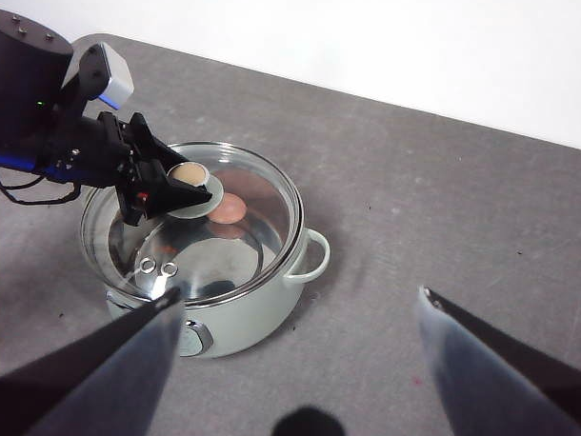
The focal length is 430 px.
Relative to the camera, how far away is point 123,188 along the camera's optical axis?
1.429 feet

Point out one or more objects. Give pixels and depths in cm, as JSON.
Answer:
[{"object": "pot", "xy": [267, 303], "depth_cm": 45.7}]

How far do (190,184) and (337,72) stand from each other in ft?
1.762

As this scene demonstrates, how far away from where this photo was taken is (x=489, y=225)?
651 millimetres

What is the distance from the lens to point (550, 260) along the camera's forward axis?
606 millimetres

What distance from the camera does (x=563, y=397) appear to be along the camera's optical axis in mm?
70

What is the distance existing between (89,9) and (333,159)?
28.21 inches

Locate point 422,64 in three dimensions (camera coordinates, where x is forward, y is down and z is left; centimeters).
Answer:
(78.1, -28.2, -24.2)

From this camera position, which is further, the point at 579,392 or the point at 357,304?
the point at 357,304

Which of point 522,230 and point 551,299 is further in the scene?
point 522,230

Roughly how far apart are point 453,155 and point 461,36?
7.85 inches

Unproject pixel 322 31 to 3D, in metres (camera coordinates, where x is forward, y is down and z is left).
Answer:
(0.819, -0.356, -0.061)

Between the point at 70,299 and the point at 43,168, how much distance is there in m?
0.256

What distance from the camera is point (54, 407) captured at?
0.234ft

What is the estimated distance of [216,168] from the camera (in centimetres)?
56.3

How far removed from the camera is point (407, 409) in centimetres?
48.0

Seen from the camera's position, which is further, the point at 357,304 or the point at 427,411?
the point at 357,304

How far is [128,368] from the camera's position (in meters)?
0.094
